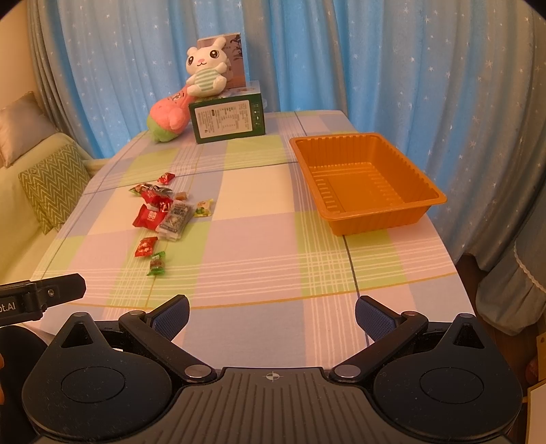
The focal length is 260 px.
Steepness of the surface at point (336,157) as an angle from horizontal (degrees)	73
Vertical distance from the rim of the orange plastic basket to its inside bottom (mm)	64
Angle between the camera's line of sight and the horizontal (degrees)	41
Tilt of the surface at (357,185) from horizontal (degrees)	0
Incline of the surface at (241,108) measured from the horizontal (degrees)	87
